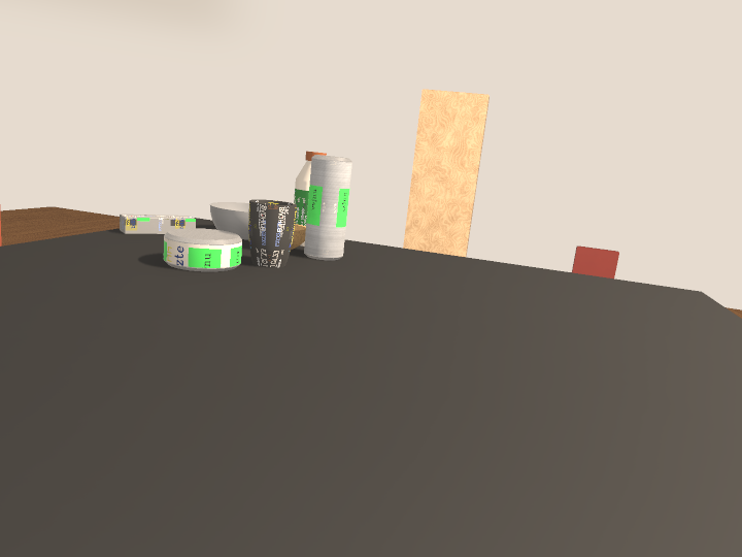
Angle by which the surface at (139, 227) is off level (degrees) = 90
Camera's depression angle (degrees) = 12
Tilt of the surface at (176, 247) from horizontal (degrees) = 89
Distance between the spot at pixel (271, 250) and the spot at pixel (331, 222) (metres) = 0.108
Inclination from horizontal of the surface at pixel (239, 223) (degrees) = 72
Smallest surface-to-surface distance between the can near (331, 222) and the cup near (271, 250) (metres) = 0.049
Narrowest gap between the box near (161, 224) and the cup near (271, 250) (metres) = 0.179
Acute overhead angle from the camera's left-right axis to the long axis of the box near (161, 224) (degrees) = 36
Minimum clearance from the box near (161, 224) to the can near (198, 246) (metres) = 0.150
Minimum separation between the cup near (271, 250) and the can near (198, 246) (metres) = 0.010
